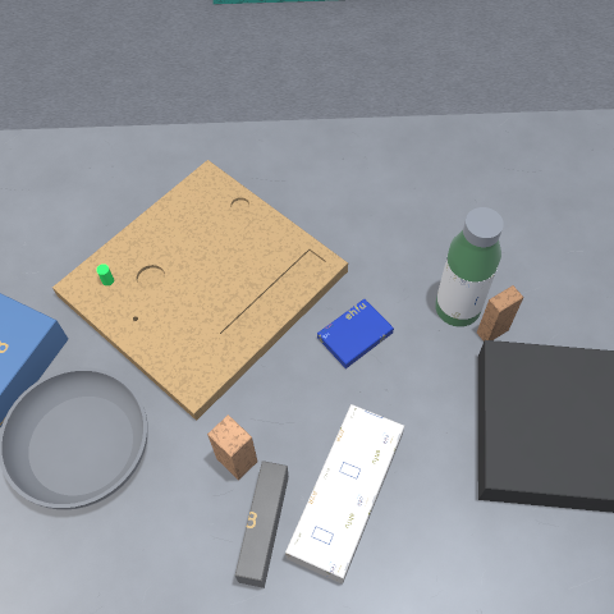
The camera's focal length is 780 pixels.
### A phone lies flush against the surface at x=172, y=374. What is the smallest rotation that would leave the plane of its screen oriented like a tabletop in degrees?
Roughly 0°

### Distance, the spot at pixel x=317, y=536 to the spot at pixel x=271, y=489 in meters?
Roughly 0.052 m

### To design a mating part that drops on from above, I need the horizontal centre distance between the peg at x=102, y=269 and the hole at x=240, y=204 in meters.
Roughly 0.149 m

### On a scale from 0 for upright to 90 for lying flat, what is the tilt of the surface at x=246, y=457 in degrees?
Roughly 0°

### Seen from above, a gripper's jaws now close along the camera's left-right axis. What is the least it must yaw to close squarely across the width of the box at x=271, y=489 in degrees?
Roughly 13°

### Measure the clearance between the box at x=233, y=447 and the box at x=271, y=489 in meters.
Roughly 0.011 m

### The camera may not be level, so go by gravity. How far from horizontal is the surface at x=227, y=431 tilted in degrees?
Roughly 0°

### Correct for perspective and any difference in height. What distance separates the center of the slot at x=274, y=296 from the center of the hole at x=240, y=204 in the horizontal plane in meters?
Roughly 0.111 m

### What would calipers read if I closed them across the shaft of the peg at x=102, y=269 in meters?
Roughly 0.011 m

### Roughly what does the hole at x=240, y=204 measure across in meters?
Roughly 0.019 m

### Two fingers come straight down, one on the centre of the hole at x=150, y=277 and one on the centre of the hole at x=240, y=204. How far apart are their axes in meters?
Roughly 0.116 m

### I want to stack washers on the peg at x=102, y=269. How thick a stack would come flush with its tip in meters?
Roughly 0.021 m

